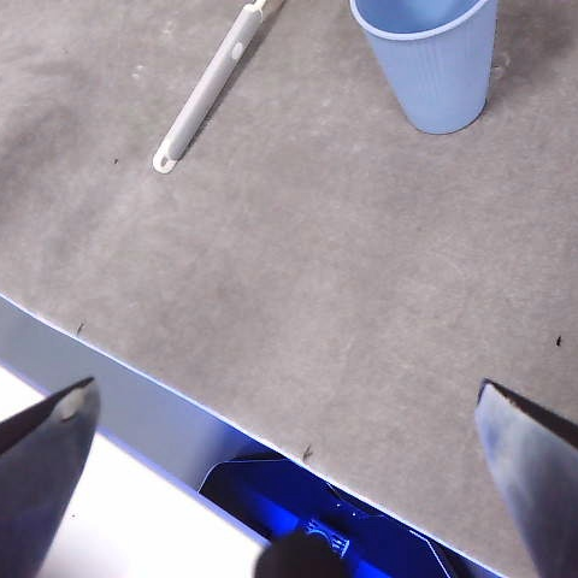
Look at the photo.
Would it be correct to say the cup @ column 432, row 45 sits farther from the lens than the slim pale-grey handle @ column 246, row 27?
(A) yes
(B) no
B
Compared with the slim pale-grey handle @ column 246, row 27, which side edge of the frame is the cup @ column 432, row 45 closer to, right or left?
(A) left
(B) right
B
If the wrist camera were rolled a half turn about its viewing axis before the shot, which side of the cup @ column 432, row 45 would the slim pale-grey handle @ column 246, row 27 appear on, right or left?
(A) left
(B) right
B
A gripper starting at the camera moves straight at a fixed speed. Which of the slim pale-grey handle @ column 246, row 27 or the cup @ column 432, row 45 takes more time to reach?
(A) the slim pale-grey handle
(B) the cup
A
